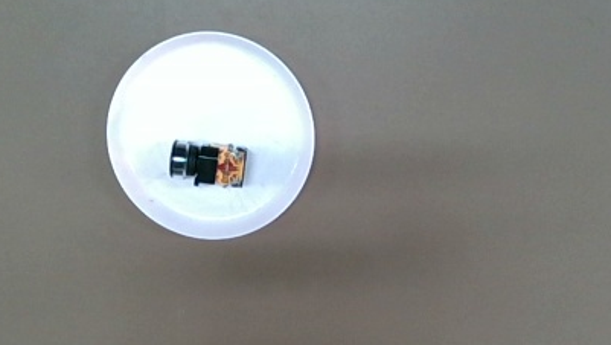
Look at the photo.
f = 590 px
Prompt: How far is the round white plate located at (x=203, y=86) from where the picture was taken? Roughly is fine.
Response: 0.53 m.

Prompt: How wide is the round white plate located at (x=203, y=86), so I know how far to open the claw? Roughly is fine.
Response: 0.18 m.

